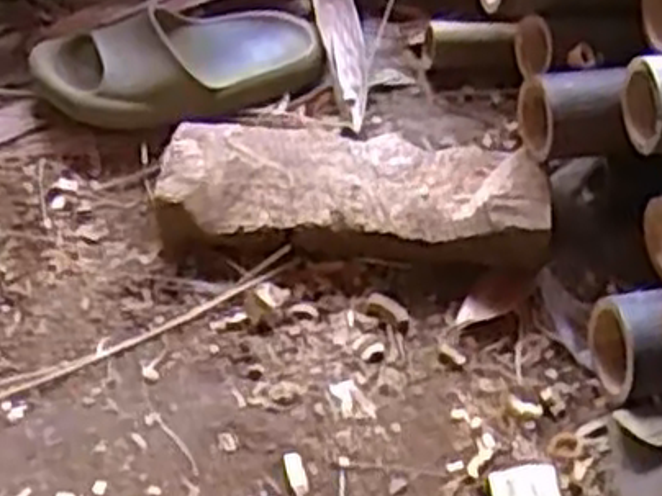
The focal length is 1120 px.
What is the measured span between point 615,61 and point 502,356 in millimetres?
238

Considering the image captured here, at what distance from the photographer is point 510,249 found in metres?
0.821

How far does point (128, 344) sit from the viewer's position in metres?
0.798

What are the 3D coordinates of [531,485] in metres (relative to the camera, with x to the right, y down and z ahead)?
(0.131, 0.155, 0.736)

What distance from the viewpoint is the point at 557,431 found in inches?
30.22

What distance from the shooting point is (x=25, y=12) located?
0.973 metres

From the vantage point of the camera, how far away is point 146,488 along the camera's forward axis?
72.7 centimetres

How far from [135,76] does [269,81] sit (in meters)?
0.110

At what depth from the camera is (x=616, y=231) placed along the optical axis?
0.866 m

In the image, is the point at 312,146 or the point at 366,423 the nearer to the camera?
the point at 366,423

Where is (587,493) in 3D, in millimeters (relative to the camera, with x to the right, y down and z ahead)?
(166, 159, 729)

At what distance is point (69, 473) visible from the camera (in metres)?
0.733

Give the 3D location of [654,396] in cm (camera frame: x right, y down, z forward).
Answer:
(21.6, 9.9, 74.7)

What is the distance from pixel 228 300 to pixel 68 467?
0.167 metres

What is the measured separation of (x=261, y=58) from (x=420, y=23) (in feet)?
0.532

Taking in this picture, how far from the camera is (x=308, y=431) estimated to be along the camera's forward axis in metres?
0.761

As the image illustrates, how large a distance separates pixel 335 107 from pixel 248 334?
0.714ft

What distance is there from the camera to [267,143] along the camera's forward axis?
2.874ft

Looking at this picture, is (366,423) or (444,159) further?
(444,159)

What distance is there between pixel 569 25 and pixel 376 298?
0.838ft
